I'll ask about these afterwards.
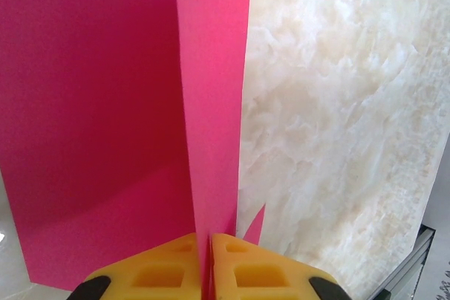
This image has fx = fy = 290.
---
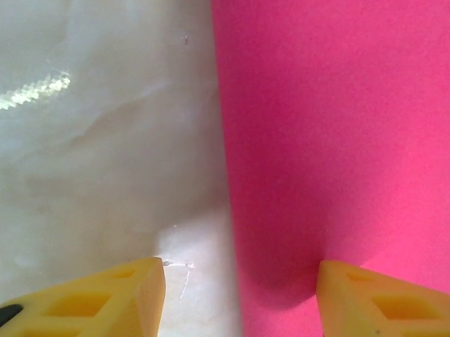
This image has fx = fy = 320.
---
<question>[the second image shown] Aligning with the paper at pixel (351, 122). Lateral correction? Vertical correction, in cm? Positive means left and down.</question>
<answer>[-3.3, -3.8]</answer>
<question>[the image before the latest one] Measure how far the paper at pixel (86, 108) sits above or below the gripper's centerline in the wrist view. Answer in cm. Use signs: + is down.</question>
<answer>-4.1</answer>
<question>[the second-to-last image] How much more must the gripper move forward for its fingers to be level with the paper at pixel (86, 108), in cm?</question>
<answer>1.8</answer>
